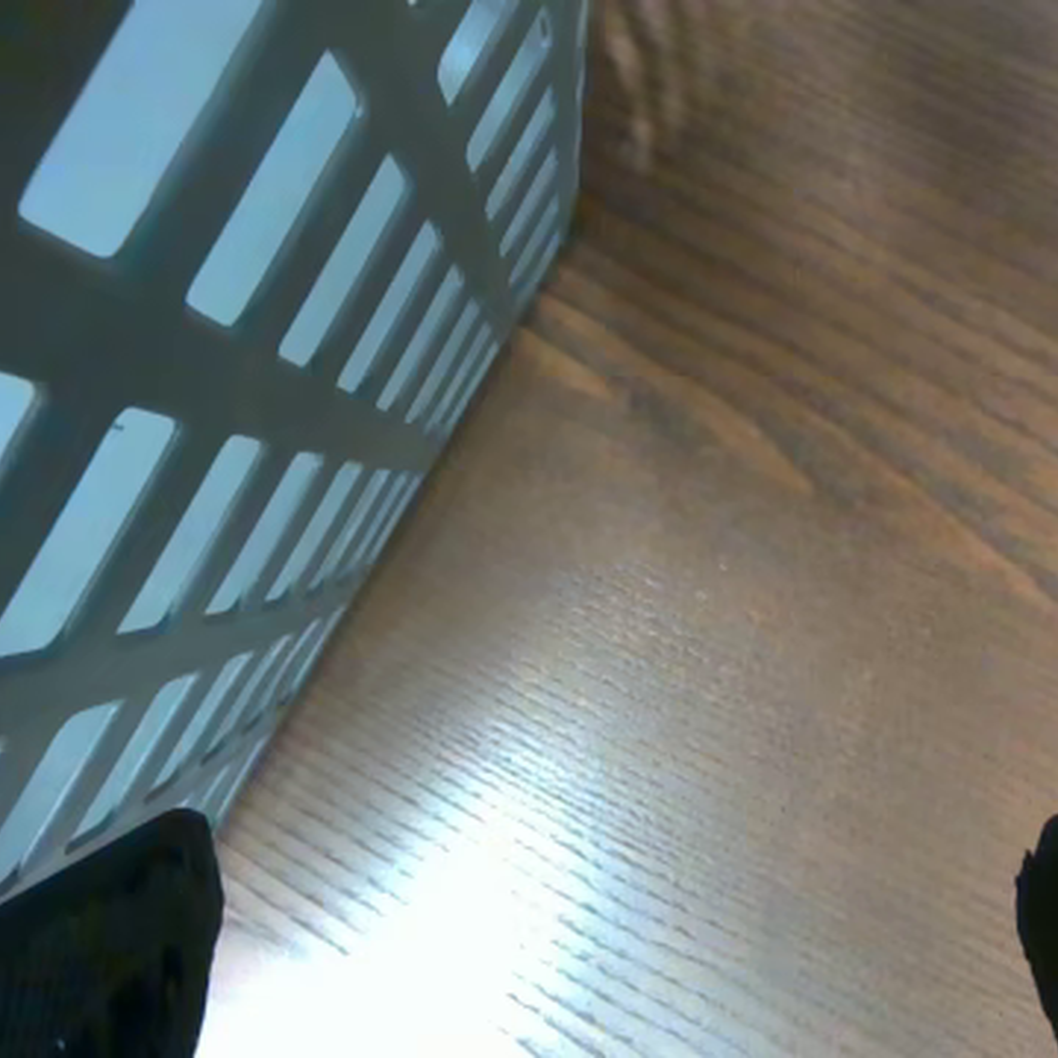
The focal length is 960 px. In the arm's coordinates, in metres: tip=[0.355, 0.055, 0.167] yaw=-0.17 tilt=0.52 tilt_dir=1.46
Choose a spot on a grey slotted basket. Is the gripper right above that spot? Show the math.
Grey slotted basket: pixel (72, 383)
Going straight down, the gripper lands at: (623, 691)
Offset right in the image: about -0.046 m
Offset up in the image: about 0.045 m
Image right, in the arm's axes = (cos(yaw), sin(yaw)) = (cos(-0.17), sin(-0.17)) = (0.986, -0.169)
Image up, in the arm's axes = (-sin(yaw), cos(yaw)) = (0.169, 0.986)
Move = offset right * image right + offset up * image up = -0.046 * (0.986, -0.169) + 0.045 * (0.169, 0.986) = (-0.038, 0.052) m
Goal = tip + move = (0.355, 0.055) + (-0.038, 0.052) = (0.317, 0.107) m
Distance to move = sqrt((-0.038)^2 + 0.052^2) = 0.064 m
Lined up (within 0.02 m)? 0.064 >= 0.02, so no
